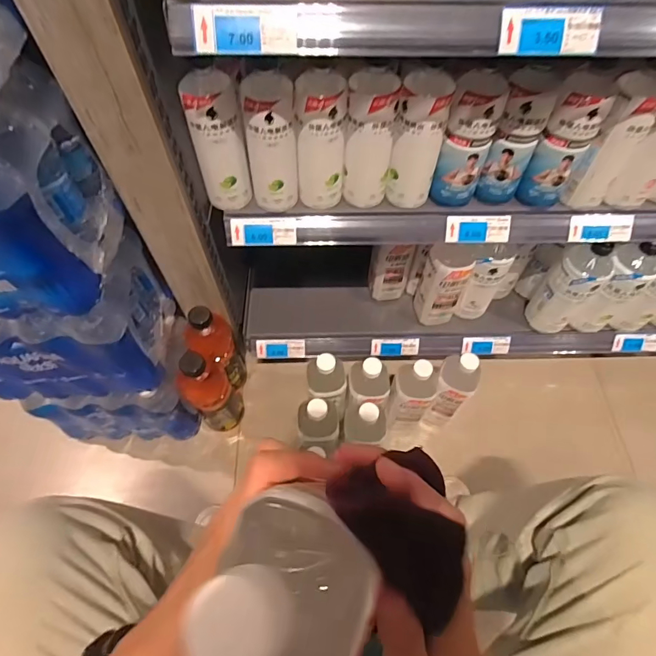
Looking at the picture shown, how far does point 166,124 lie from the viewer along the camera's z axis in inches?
19.50

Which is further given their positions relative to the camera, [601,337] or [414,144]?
[601,337]

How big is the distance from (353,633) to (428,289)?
682 millimetres

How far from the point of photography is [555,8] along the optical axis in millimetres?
417

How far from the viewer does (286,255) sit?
1.000 metres

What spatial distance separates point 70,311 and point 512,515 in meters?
0.573

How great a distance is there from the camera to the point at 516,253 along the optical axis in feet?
2.499

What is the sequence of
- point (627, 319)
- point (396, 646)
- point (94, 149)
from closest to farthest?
point (396, 646) < point (94, 149) < point (627, 319)

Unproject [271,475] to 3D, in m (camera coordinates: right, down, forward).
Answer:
(-0.030, 0.080, 0.229)

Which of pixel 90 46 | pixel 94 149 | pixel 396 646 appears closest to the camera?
pixel 396 646

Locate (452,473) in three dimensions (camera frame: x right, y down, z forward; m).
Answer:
(0.239, 0.279, 0.813)

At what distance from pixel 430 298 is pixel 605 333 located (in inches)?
15.92

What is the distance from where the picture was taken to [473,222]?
659mm

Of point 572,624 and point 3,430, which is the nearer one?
point 572,624

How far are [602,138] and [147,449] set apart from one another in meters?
0.956

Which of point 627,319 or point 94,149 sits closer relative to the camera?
point 94,149

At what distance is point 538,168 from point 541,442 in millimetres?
614

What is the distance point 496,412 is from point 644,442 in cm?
29.2

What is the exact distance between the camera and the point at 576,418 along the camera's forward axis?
0.923 m

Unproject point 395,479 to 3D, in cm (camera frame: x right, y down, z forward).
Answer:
(3.4, 7.5, 21.0)

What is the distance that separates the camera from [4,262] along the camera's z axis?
41.8 centimetres

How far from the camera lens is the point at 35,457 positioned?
41.72 inches

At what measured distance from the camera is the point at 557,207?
26.32 inches
